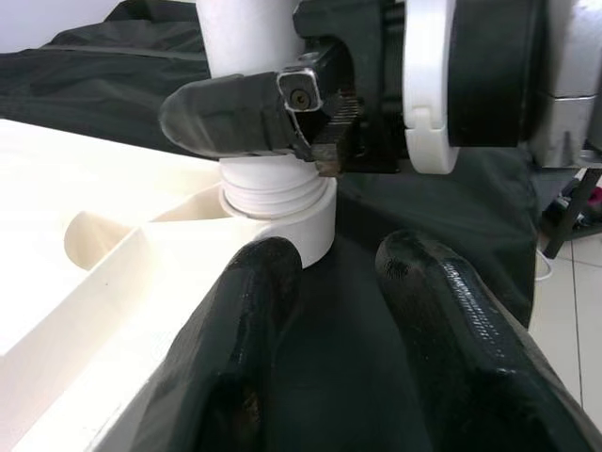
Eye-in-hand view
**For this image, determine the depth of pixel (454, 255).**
0.082 m.

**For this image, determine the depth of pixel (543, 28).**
0.086 m.

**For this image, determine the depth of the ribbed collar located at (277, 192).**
0.157 m.

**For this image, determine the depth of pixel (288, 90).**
0.103 m.

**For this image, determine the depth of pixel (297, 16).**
0.104 m.

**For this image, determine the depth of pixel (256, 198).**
0.159 m.

